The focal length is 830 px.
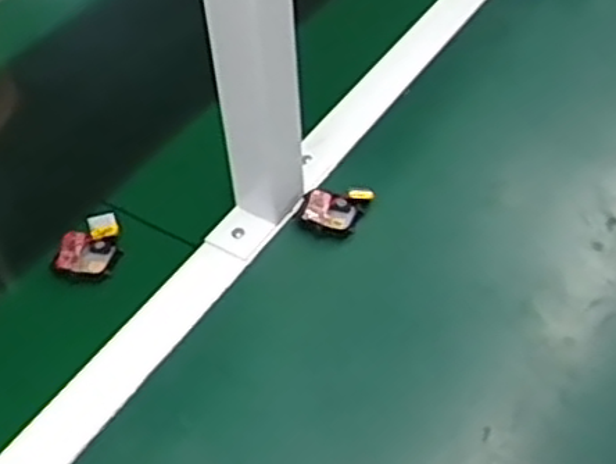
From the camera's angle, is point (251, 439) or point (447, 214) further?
point (447, 214)

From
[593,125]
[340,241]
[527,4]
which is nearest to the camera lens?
[340,241]

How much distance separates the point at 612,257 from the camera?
0.584 metres

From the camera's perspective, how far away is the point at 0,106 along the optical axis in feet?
3.943

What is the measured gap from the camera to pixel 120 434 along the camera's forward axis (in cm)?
50.8

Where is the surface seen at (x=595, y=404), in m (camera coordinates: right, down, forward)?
(0.179, 0.107, 0.511)

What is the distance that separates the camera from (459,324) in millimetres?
564

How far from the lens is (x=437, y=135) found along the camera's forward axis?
0.681 meters

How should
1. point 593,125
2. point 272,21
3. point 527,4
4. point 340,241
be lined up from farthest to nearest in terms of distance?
point 527,4
point 593,125
point 340,241
point 272,21

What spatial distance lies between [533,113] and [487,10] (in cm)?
12.7

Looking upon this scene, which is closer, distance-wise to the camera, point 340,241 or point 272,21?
point 272,21

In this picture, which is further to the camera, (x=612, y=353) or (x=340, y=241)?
(x=340, y=241)

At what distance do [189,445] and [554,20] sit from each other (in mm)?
521

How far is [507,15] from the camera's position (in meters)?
0.761

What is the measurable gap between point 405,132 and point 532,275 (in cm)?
16.8

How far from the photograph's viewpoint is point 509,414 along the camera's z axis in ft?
1.680

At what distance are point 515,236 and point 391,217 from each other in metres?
0.093

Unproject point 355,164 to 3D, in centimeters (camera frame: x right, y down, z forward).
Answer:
(3.7, -5.2, 64.1)

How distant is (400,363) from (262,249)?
135 mm

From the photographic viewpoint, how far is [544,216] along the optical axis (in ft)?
2.021

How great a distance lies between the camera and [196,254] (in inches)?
23.64

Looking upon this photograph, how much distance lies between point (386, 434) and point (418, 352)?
6.2cm

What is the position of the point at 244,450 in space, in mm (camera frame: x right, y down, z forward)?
(-38, 131, 500)
